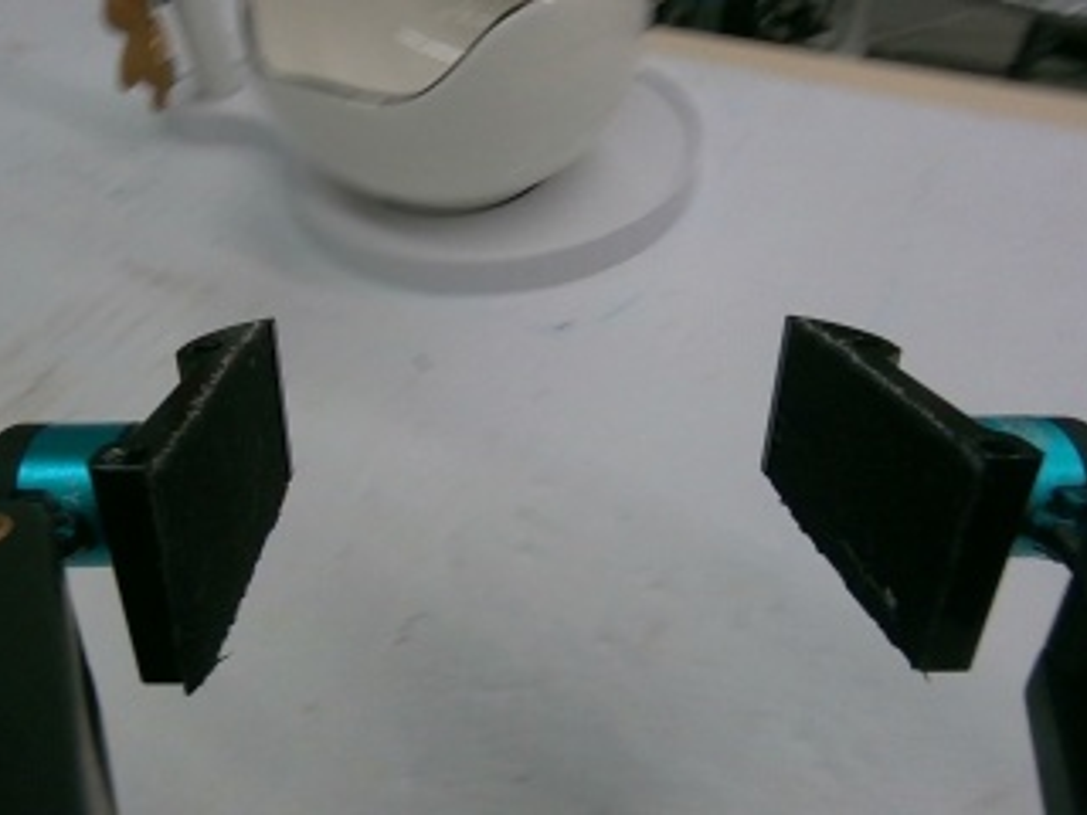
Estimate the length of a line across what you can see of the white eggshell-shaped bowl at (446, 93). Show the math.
Actual size ~ 11.2 cm
Edges: (263, 105), (616, 105)
Size in pixels = 616 - 263 = 353 px
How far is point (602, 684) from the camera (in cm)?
16.2
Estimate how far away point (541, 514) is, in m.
0.192
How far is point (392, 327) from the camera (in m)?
0.245
